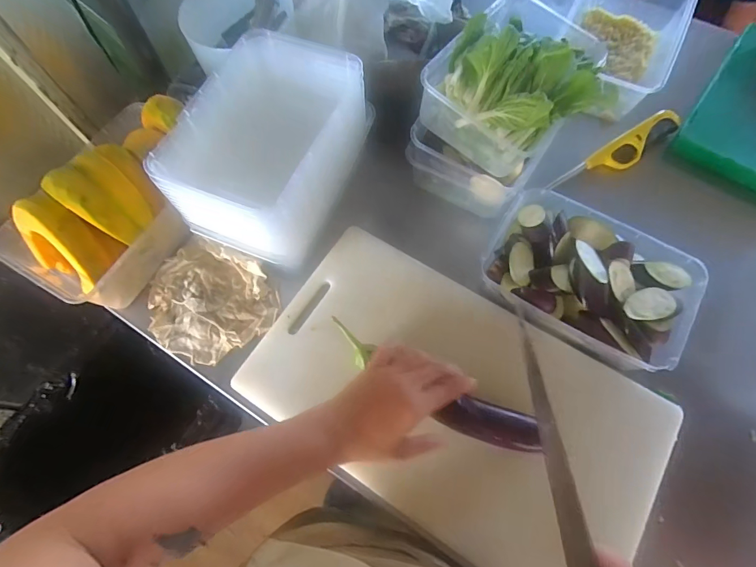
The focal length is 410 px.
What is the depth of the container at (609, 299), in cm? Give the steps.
Edges: (497, 232), (691, 330)
Physical size ≈ 24.9 cm
Apparent size = √((691 − 497)² + (330 − 232)²) = 217 px
Depth = focal length × physical size / apparent size = 410 × 24.9 / 217 = 47.0 cm
